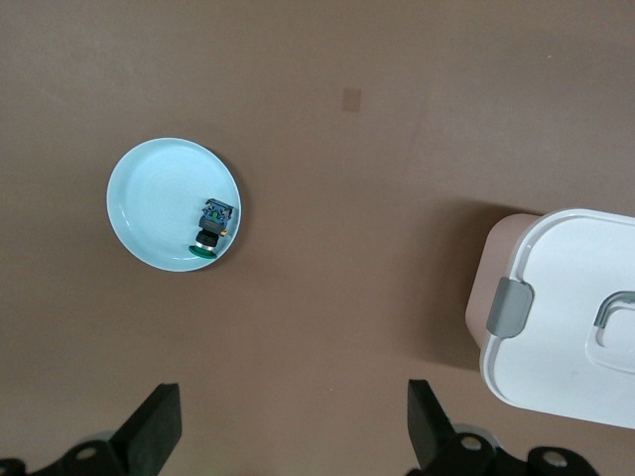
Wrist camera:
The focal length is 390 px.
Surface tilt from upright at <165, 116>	90°
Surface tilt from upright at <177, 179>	89°
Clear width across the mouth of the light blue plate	17 cm
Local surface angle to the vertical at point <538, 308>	90°
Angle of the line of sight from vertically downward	12°
